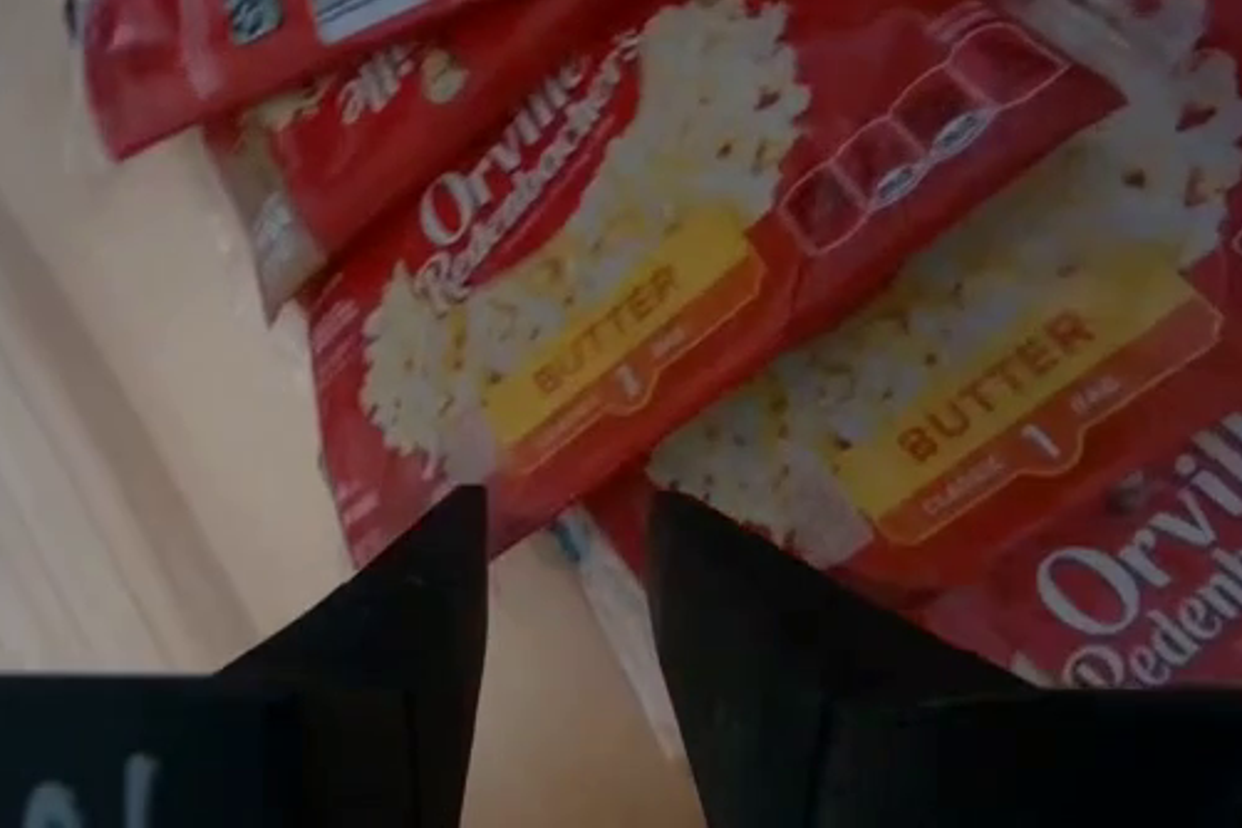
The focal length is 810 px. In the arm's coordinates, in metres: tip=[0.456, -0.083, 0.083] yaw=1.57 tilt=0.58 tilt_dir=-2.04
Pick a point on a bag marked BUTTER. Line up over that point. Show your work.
Bag marked BUTTER: pixel (625, 343)
Spot straight below the gripper: (719, 451)
Error right in the picture ~ -0.012 m
Error up in the picture ~ 0.024 m
Picture right, in the arm's axes = (cos(yaw), sin(yaw)) = (cos(1.57), sin(1.57)) = (0.001, 1.000)
Picture up, in the arm's axes = (-sin(yaw), cos(yaw)) = (-1.000, 0.001)
Move = error right * picture right + error up * picture up = -0.012 * (0.001, 1.000) + 0.024 * (-1.000, 0.001) = (-0.024, -0.012) m
Goal = tip + move = (0.456, -0.083) + (-0.024, -0.012) = (0.432, -0.095) m
Distance to move = sqrt((-0.024)**2 + (-0.012)**2) = 0.027 m
Lined up before moving (within 0.02 m)? 0.027 >= 0.02, so no
